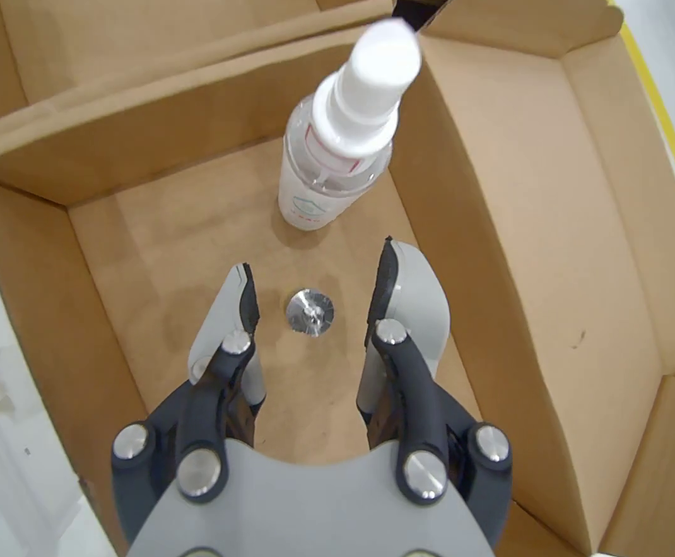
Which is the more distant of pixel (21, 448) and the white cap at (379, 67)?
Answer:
Farther: pixel (21, 448)
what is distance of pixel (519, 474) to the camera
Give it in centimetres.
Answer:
Approximately 21 centimetres.
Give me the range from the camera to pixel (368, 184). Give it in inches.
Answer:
The depth is 4 inches.
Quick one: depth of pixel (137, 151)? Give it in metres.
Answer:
That's 0.15 metres.
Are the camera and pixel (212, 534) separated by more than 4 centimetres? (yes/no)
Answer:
yes
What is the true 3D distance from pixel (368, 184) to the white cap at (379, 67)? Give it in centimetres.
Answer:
roughly 5 centimetres
